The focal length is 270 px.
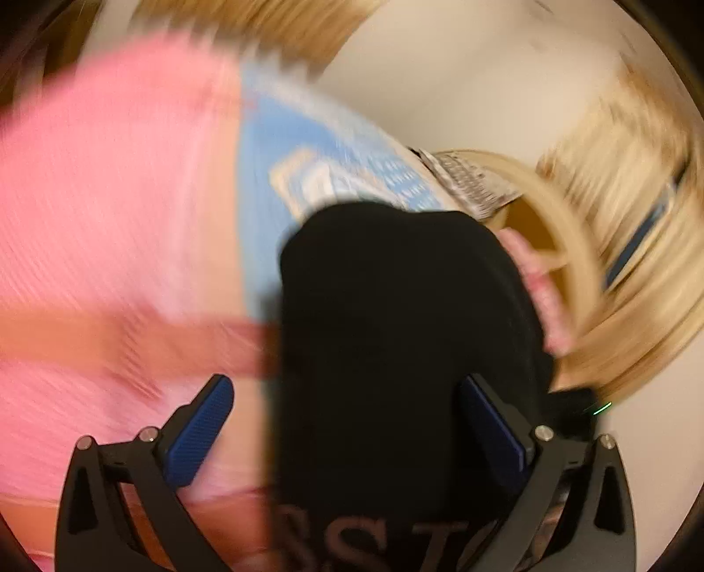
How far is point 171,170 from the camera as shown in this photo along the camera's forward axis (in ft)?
0.678

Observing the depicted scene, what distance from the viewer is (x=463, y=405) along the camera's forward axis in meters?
0.104

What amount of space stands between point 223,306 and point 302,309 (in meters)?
0.068

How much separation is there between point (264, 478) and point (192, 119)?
0.430 meters

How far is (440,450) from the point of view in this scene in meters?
0.097

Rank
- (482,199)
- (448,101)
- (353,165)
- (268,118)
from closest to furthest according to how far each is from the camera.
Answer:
(268,118) < (353,165) < (482,199) < (448,101)

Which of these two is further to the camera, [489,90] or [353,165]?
[489,90]

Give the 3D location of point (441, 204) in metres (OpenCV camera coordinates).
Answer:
(0.365, -0.358, 0.923)

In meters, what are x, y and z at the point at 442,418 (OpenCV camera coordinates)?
(0.043, 0.052, 0.103)

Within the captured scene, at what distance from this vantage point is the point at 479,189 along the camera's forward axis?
1.261 m

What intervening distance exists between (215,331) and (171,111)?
0.351 m

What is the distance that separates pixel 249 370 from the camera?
16.4 cm

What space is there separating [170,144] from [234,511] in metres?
0.352

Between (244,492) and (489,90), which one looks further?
(489,90)

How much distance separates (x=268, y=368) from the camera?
0.173 metres

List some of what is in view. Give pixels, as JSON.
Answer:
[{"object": "black garment", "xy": [396, 334]}]

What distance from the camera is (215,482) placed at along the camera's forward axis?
0.358 feet

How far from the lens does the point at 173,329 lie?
14.2 cm
